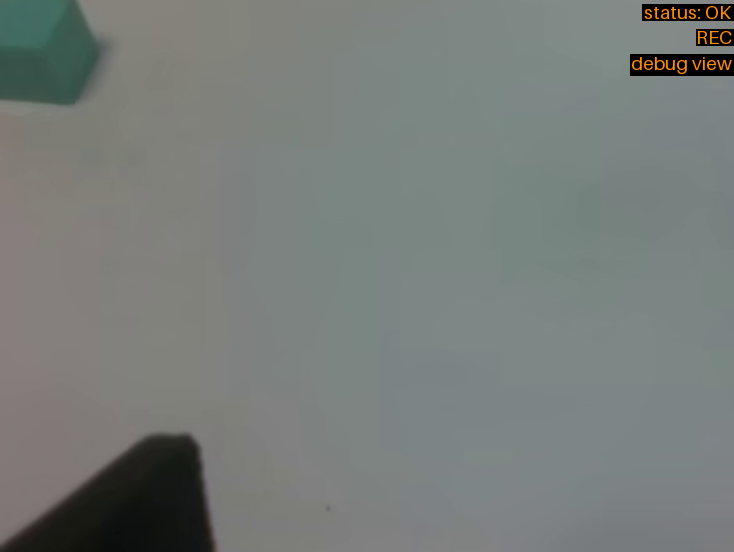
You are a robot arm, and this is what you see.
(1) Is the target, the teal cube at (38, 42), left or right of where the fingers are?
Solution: Left.
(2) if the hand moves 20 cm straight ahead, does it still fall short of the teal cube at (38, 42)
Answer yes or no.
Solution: Yes.
